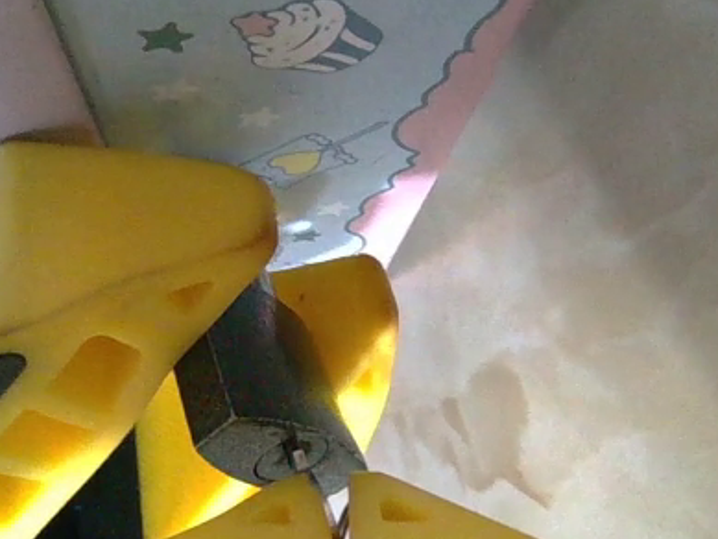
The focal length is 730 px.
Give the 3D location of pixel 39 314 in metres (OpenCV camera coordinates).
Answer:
(-0.037, 0.005, 0.082)

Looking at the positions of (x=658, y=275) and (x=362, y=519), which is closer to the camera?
(x=362, y=519)

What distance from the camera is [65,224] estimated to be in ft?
0.293

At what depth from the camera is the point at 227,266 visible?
0.091m

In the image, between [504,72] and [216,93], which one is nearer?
[216,93]

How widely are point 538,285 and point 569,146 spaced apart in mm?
26

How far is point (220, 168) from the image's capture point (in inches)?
3.89

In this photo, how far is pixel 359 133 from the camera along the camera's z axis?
11.3 centimetres

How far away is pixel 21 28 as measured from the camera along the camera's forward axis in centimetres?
8.0

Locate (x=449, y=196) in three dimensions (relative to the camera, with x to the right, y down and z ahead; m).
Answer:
(0.021, -0.017, 0.168)

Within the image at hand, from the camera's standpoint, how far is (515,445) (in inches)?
5.67

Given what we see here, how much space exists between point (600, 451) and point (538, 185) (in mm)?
47

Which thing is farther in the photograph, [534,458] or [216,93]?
[534,458]

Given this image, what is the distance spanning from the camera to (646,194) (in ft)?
0.345

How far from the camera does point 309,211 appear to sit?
5.20 inches

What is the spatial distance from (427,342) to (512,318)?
44 millimetres

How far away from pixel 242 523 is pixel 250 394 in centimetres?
1.9

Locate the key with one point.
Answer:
(338, 506)

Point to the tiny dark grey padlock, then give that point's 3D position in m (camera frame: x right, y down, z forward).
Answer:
(237,384), at (-0.016, 0.015, 0.093)
